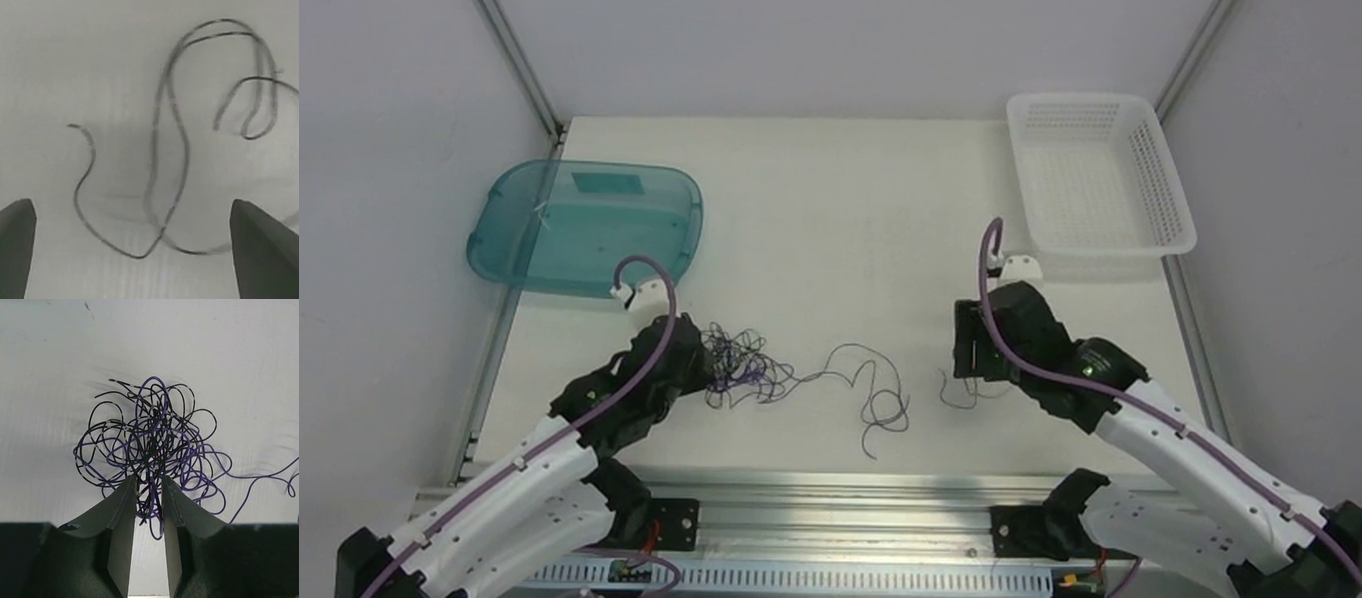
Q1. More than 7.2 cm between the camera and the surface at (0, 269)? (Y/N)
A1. Y

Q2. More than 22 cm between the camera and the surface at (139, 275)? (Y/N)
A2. Y

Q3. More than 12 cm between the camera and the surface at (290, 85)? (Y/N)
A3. Y

